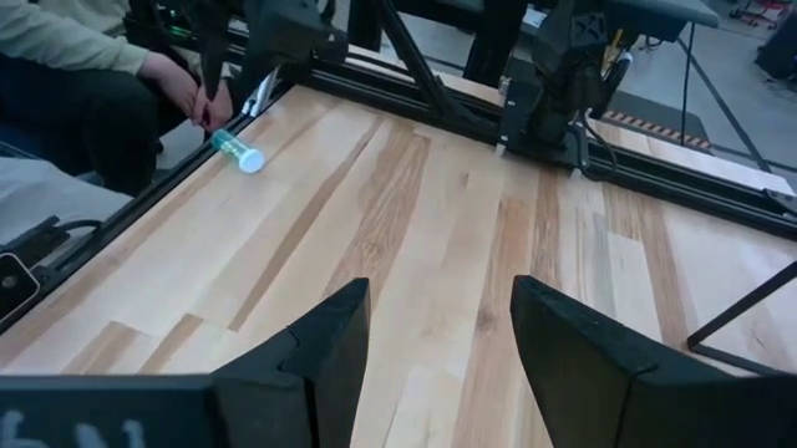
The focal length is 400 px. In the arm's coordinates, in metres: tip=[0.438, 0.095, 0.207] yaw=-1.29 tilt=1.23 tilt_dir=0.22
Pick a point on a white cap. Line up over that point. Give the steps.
White cap: at (250, 161)
Spot straight below the gripper: below the picture
Error right in the picture ≈ -0.153 m
Error up in the picture ≈ 0.308 m
Picture right, in the arm's axes = (cos(yaw), sin(yaw)) = (cos(-1.29), sin(-1.29)) = (0.277, -0.961)
Picture up, in the arm's axes = (-sin(yaw), cos(yaw)) = (0.961, 0.277)
Move = error right × picture right + error up × picture up = -0.153 × (0.277, -0.961) + 0.308 × (0.961, 0.277) = (0.254, 0.232) m
Target = tip + move = (0.438, 0.095) + (0.254, 0.232) = (0.692, 0.327) m
Length of the move = √(0.254² + 0.232²) = 0.344 m
Already lined up (within 0.02 m)? 0.344 ≥ 0.02, so no
